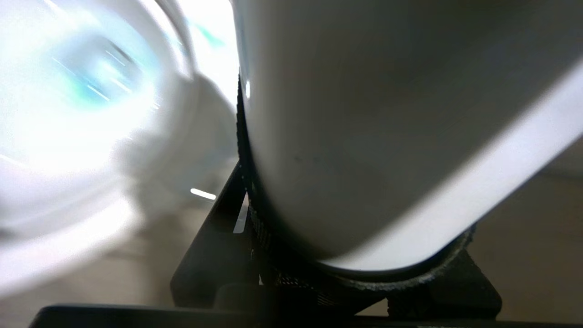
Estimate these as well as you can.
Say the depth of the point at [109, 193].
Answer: Approx. 24.2 cm.
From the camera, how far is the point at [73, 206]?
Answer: Approx. 23.6 cm.
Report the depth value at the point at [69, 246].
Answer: Approx. 22.2 cm.
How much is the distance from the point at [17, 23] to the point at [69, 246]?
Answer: Approx. 18.1 cm.
